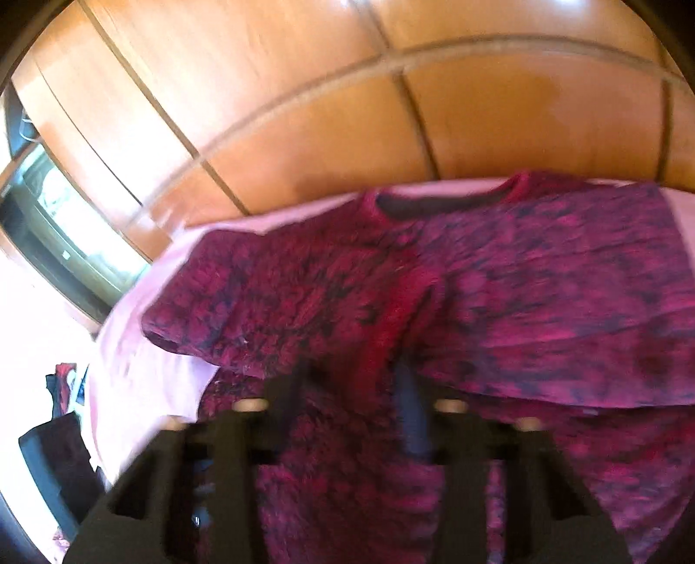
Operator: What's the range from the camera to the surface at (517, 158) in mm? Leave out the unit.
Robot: 272
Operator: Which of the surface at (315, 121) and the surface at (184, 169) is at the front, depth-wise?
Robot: surface at (315, 121)
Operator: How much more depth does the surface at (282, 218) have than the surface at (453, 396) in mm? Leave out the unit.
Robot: 353
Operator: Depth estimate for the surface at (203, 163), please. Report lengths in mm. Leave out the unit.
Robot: 441
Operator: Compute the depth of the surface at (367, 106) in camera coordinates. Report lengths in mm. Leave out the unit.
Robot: 288
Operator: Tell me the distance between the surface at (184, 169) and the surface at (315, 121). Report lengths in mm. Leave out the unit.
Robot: 337
